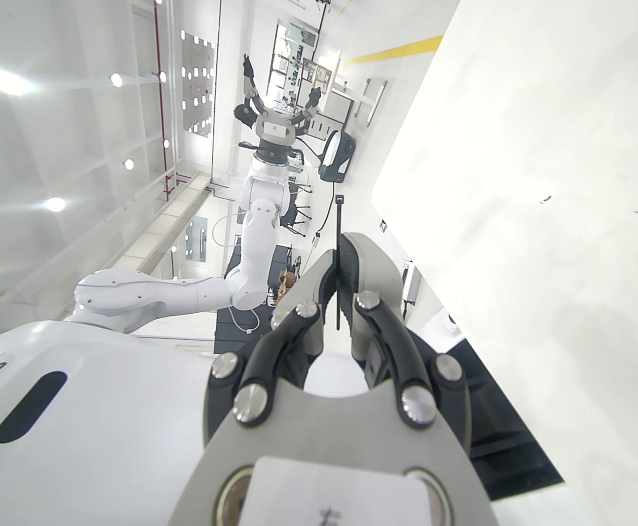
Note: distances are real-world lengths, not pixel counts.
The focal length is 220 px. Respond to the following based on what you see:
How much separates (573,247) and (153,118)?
8.27 m

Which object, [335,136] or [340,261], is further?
[335,136]

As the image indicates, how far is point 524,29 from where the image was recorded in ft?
1.11

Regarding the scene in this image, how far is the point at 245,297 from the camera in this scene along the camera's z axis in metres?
0.62

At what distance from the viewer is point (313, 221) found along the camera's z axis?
13.872 ft

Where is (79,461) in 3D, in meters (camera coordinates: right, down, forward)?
(-0.291, 0.243, 0.245)

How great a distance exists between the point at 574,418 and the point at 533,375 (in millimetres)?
43

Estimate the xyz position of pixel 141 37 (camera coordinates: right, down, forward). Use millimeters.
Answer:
(-4465, -4743, 5016)

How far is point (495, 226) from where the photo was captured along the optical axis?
32.3 cm

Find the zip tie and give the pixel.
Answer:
(338,222)

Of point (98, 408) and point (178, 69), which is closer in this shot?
point (98, 408)

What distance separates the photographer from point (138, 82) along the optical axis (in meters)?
5.19

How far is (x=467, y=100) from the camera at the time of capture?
419 mm

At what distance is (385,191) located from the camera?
2.105 feet

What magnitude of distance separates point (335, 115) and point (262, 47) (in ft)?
14.73

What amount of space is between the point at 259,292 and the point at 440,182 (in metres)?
0.54

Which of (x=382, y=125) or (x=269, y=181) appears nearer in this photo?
(x=269, y=181)

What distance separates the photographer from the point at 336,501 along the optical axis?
0.04 metres
